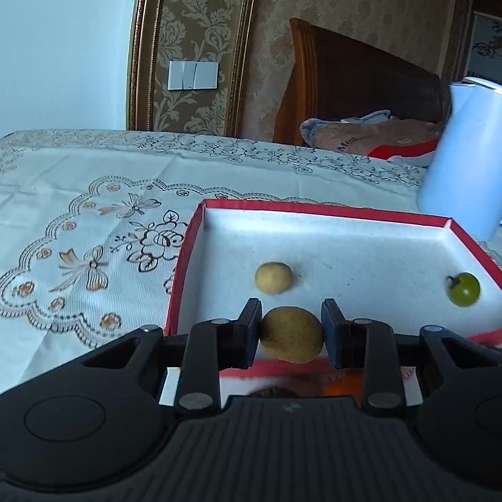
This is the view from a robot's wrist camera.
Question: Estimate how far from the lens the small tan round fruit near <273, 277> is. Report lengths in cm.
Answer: roughly 26.1 centimeters

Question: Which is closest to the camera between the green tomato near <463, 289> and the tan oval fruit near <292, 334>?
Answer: the tan oval fruit

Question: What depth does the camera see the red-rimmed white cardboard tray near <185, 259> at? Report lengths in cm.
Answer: roughly 25.2 centimeters

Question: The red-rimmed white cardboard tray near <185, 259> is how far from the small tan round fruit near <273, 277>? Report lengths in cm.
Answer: roughly 7.4 centimeters

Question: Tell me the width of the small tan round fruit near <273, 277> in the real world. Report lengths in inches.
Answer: roughly 1.3 inches

